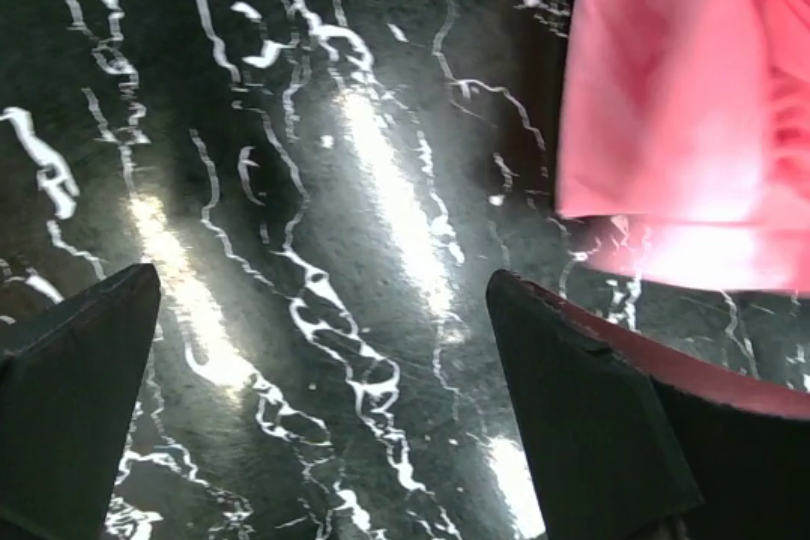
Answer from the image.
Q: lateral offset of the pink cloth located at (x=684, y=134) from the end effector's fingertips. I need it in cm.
Right by 14.1 centimetres.
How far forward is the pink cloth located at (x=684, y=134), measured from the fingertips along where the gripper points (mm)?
Approximately 90 millimetres.
